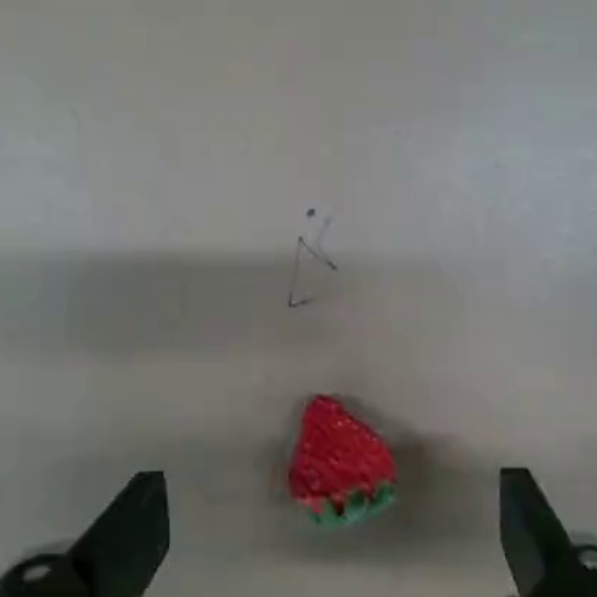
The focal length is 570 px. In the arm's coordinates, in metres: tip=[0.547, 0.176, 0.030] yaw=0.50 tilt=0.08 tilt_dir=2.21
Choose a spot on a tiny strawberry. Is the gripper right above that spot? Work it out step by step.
Tiny strawberry: at (339, 461)
Spot straight below the gripper: (339, 467)
Error right in the picture ≈ 0.000 m
Error up in the picture ≈ 0.001 m
Picture right, in the arm's axes = (cos(yaw), sin(yaw)) = (cos(0.50), sin(0.50)) = (0.878, 0.479)
Picture up, in the arm's axes = (-sin(yaw), cos(yaw)) = (-0.479, 0.878)
Move = error right × picture right + error up × picture up = 0.000 × (0.878, 0.479) + 0.001 × (-0.479, 0.878) = (0.000, 0.001) m
Target = tip + move = (0.547, 0.176) + (0.000, 0.001) = (0.547, 0.177) m
Length of the move = √(0.000² + 0.001²) = 0.001 m
Lined up (within 0.02 m)? 0.001 < 0.02, so yes
